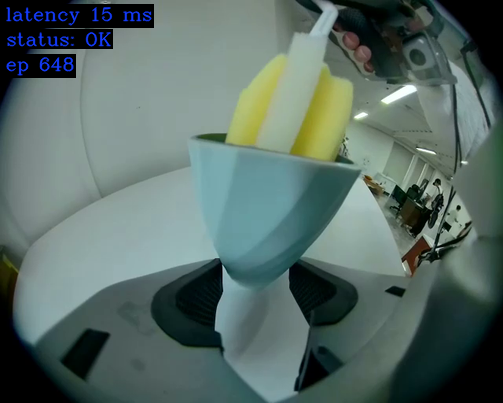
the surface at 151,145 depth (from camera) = 27.3 cm.
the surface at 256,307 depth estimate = 8.4 cm.
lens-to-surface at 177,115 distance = 29.8 cm.
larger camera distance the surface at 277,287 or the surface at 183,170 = The surface at 183,170.
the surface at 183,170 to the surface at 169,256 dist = 30.1 cm.
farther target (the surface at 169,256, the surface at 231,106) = The surface at 231,106.
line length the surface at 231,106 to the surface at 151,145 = 40.0 cm.
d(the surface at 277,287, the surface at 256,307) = 2.8 cm.
